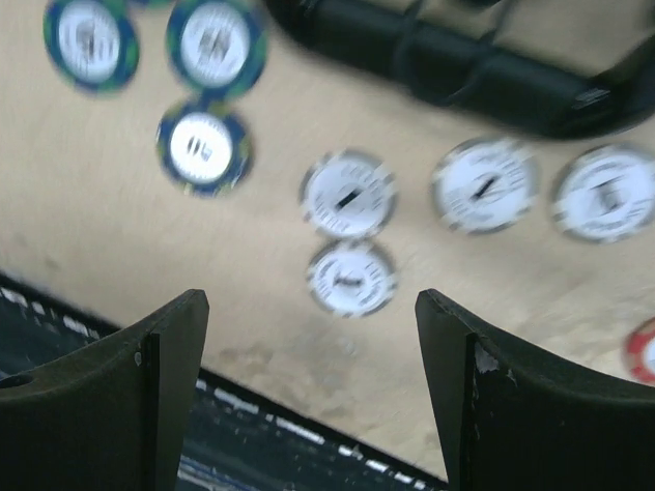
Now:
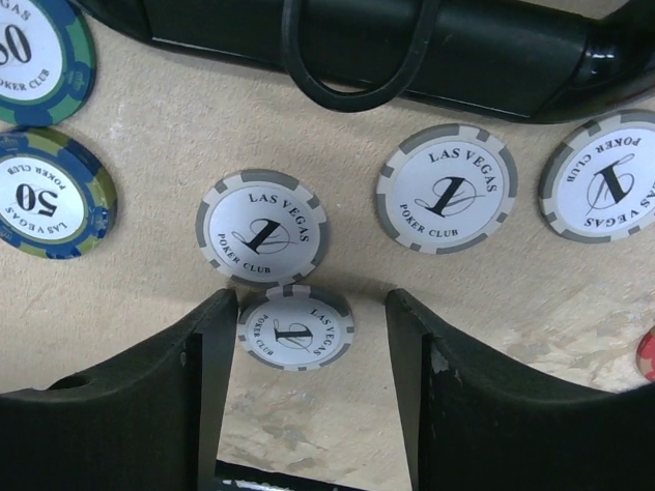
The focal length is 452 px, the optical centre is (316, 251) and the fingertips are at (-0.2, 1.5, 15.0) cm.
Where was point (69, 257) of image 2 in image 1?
[207, 195]
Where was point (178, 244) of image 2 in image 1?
[286, 197]
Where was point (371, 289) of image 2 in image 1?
[418, 257]
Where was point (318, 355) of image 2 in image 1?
[364, 304]
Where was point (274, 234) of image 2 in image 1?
[354, 200]
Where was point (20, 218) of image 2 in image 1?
[184, 160]
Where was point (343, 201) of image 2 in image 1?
[408, 182]
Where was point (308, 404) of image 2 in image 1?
[350, 352]
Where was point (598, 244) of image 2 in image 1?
[594, 246]
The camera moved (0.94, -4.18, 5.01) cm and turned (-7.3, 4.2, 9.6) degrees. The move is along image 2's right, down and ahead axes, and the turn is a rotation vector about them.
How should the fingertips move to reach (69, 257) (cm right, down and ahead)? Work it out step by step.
Same point in image 1: (207, 195)
Lens distortion: small
Without the rotation = (207, 195) rotated by (7.3, -4.2, -9.6) degrees = (155, 157)
Disparity in y = 157 - 257 = -100 px
Pixels from centre = 157 - 251 = -94 px
Depth = (focal length * move down - pixels from centre * move ahead) / disparity = (452 * (-4.18) - (-94) * 5.01) / (-100) = (-1889.36 - (-470.94)) / (-100) = -1418.42 / (-100) = 14.2 cm
Right of the camera = (x - centre x) * depth / focal length = (69 - 316) * 14.2 / 452 = -7.8 cm
Down from the camera = (y - centre y) * depth / focal length = (257 - 251) * 14.2 / 452 = 0.2 cm
Offset = (right, down, depth) - fingertips = (-7.8, 0.2, 14.2) - (-0.2, 1.5, 15.0) = (-7.6, -1.3, -0.8) cm
Between the fingers? no
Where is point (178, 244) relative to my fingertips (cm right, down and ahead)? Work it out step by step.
Same point in image 1: (286, 197)
Lens distortion: small
Without the rotation = (286, 197) rotated by (7.3, -4.2, -9.6) degrees = (238, 146)
Disparity in y = 146 - 244 = -98 px
Pixels from centre = 146 - 251 = -105 px
Depth = (focal length * move down - pixels from centre * move ahead) / disparity = (452 * (-4.18) - (-105) * 5.01) / (-98) = (-1889.36 - (-526.05)) / (-98) = -1363.31 / (-98) = 13.9 cm
Right of the camera = (x - centre x) * depth / focal length = (178 - 316) * 13.9 / 452 = -4.2 cm
Down from the camera = (y - centre y) * depth / focal length = (244 - 251) * 13.9 / 452 = -0.2 cm
Offset = (right, down, depth) - fingertips = (-4.2, -0.2, 13.9) - (-0.2, 1.5, 15.0) = (-4.0, -1.7, -1.1) cm
Between the fingers? no
